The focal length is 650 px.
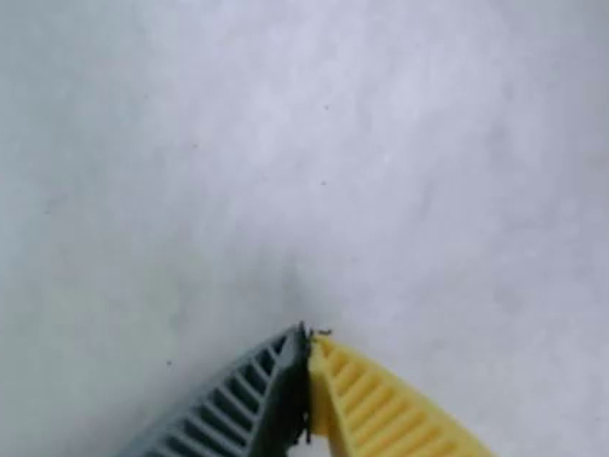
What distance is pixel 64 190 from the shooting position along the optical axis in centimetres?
15.0

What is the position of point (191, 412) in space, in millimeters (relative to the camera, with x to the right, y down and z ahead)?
(-17, 28, 101)

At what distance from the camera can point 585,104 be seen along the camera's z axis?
138mm

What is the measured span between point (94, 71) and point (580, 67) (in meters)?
0.108

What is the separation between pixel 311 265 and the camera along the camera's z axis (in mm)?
140

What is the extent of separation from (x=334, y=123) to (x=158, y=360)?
64mm

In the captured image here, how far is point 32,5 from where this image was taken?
0.157 metres

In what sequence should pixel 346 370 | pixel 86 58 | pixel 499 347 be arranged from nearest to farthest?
pixel 346 370 → pixel 499 347 → pixel 86 58

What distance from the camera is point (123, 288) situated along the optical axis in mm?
145

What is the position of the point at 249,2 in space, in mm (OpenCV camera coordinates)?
(-12, -51, 151)

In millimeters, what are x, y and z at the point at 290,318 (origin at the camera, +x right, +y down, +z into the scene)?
(-3, 19, 139)

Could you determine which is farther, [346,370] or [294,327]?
[294,327]

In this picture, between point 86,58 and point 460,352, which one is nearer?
point 460,352

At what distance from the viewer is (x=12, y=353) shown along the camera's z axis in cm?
14.6

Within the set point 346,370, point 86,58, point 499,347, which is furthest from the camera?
point 86,58

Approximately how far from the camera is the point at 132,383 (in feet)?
0.464

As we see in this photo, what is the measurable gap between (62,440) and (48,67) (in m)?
0.083

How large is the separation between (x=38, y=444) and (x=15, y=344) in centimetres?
2.2

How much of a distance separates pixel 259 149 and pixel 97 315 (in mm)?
50

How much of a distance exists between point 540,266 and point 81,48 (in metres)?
0.113

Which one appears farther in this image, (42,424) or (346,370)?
(42,424)

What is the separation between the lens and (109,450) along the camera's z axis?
0.460 ft

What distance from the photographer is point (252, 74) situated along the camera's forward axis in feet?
0.487
